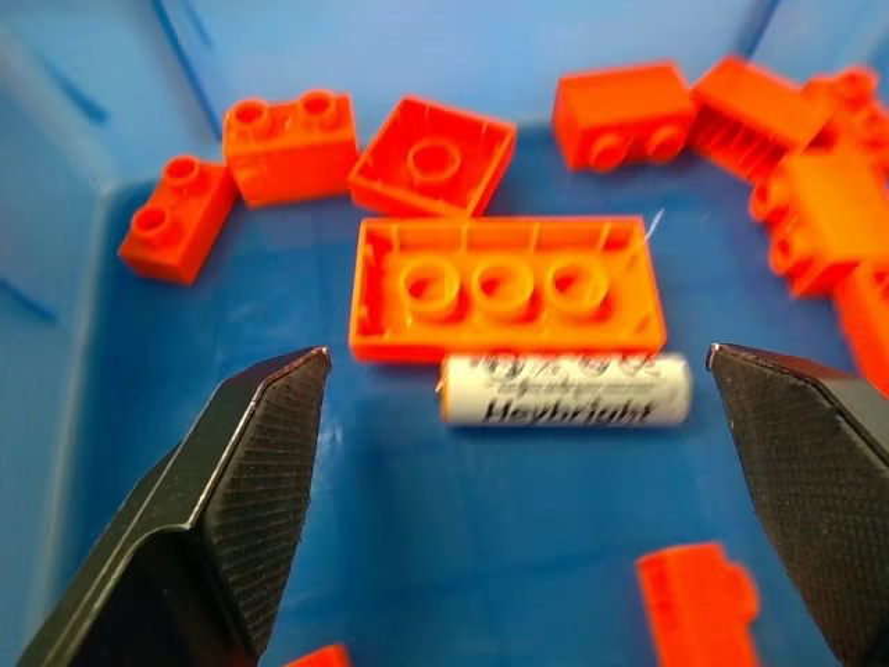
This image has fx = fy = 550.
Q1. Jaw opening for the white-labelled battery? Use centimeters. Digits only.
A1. 1.5

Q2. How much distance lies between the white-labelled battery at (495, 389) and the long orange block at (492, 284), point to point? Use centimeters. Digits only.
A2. 2.6

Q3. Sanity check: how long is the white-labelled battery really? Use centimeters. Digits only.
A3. 5.2

